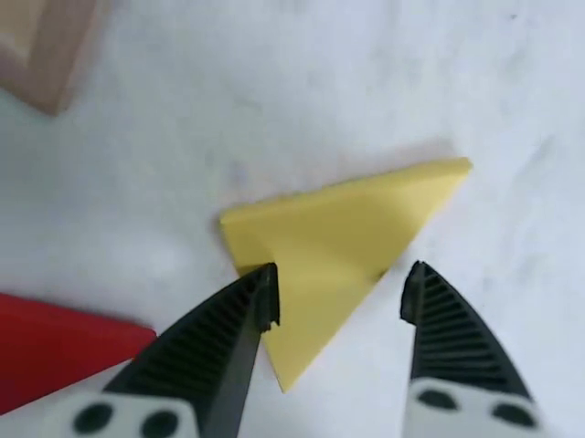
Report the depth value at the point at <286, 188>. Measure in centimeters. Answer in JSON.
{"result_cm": 11.8}
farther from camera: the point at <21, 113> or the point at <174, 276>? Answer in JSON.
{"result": "point at <174, 276>"}
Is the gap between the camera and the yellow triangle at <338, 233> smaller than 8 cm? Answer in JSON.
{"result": false}
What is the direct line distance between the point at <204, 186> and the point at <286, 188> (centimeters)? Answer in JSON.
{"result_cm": 2.4}
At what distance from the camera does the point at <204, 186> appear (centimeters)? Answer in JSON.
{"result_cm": 11.9}
